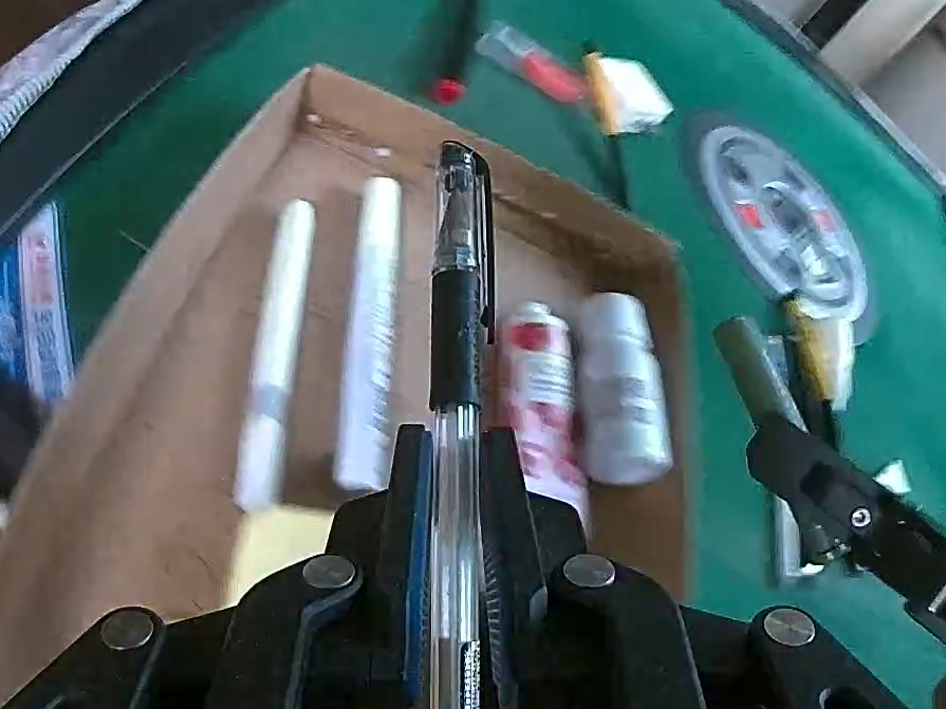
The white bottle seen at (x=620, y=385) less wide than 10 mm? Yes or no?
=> No
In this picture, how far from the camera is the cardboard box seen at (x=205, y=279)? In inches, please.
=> Approximately 9.2 in.
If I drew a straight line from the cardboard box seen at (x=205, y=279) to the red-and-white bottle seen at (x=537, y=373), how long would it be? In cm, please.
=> Somewhere around 13.2 cm.
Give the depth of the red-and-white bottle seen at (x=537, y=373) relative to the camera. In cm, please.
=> It's roughly 25.3 cm from the lens.
